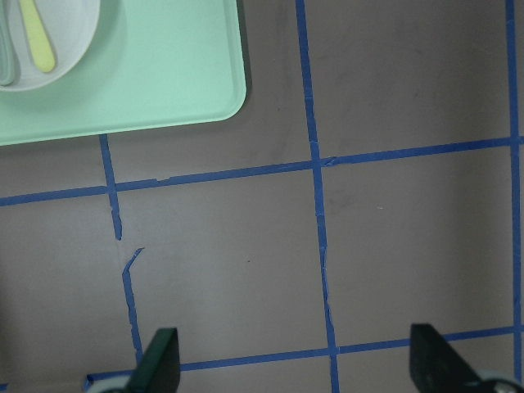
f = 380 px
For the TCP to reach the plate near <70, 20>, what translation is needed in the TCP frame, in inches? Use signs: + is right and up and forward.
[-9.0, 8.9, 11.1]
